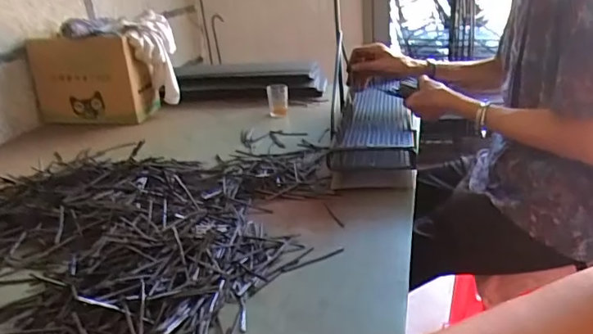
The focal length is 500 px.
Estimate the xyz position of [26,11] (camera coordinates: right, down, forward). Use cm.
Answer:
(-80.1, -46.1, 149.8)

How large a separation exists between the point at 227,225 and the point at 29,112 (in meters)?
1.005

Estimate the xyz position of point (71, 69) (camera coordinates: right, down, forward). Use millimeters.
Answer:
(-639, -278, 1435)

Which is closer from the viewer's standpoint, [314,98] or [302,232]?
[302,232]

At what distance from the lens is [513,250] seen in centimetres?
87.6

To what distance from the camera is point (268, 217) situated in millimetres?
846

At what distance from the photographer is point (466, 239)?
0.891m

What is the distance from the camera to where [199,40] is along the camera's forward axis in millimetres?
2678

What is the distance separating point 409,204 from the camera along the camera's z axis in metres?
0.855

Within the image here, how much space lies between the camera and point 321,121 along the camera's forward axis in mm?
1443

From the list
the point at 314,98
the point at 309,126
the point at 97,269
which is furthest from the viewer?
the point at 314,98

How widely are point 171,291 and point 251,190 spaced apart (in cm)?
34.1

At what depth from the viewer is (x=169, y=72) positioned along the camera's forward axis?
1.474 meters

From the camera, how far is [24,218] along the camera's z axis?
2.782 feet

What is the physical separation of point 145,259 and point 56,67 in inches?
38.94

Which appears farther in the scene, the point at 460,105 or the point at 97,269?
the point at 460,105

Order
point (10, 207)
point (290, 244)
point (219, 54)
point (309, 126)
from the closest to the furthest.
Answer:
point (290, 244)
point (10, 207)
point (309, 126)
point (219, 54)

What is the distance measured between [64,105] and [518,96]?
1.221 meters

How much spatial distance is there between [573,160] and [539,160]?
52 mm

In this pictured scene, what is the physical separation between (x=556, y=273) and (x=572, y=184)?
6.50 inches

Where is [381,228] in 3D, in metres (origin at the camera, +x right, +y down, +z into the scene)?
(0.131, 0.096, 0.780)

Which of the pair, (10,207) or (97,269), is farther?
(10,207)

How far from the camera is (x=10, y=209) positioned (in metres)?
0.847
